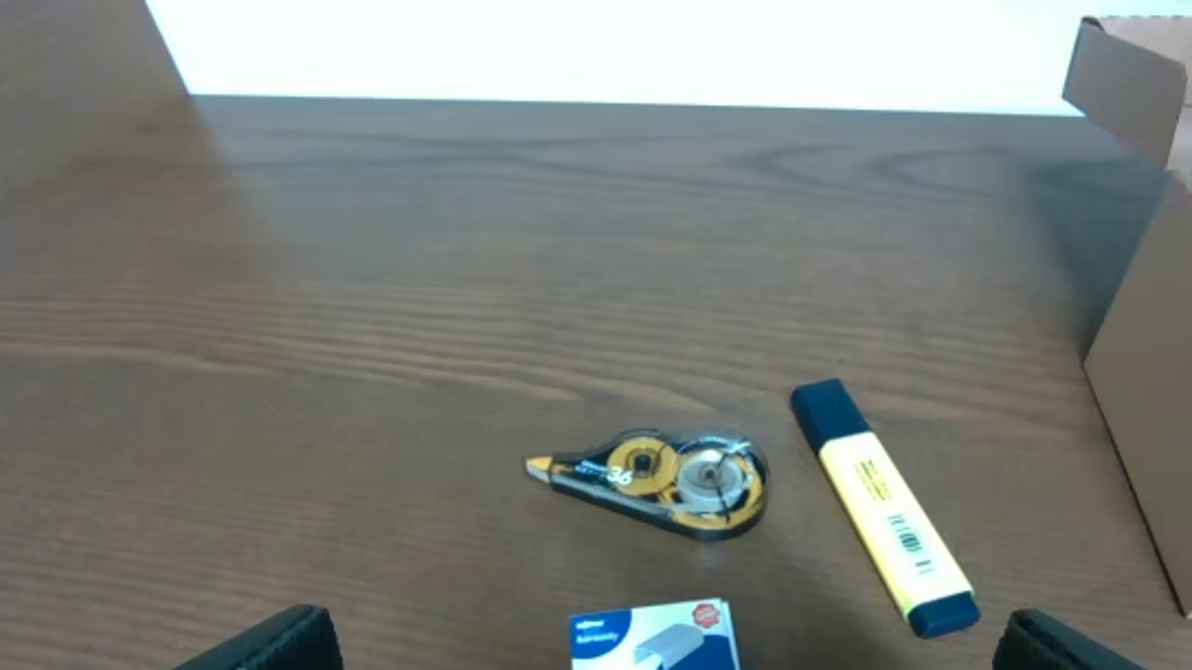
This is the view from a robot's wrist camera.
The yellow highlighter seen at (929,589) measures 2.4 centimeters across.
